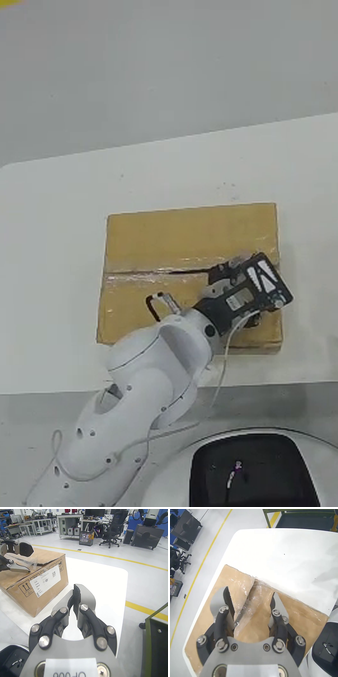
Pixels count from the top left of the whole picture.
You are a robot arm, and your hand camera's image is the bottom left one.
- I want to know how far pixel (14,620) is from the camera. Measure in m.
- 0.27 meters
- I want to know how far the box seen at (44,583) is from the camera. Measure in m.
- 0.26 meters
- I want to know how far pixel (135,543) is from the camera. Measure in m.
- 2.99 meters
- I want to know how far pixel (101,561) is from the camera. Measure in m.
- 1.99 meters
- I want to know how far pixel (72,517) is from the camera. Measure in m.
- 3.00 meters
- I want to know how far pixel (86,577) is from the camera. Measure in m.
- 0.47 meters
